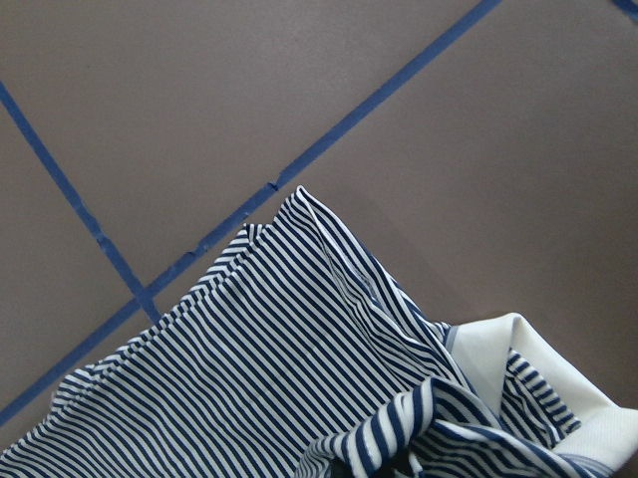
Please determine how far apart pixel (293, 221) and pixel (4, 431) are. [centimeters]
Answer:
Looks like 26.8cm.
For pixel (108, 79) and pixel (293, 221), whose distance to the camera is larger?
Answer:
My answer is pixel (108, 79).
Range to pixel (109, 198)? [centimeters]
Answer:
The camera is 36.0cm from pixel (109, 198).
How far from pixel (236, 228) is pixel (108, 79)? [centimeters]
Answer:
I get 17.3cm.
